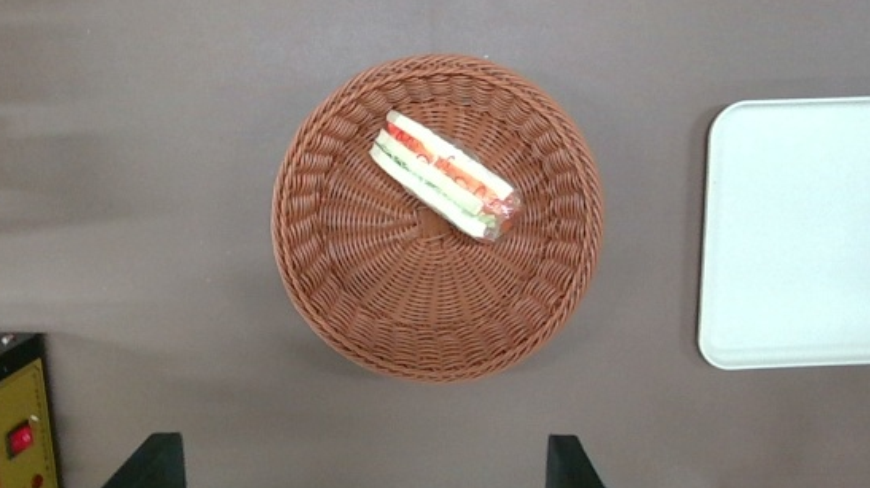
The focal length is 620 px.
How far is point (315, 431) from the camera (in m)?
0.64
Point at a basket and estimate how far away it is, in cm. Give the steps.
Location: (423, 302)
Endpoints: (320, 336), (554, 102)
Size in the image = √((554 - 320)² + (336 - 102)²) = 331 px
Physical size ≈ 29.3 cm
Depth = focal length × physical size / size in the image = 620 × 29.3 / 331 = 54.9 cm
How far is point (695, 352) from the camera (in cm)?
62.8
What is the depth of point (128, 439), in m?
0.64
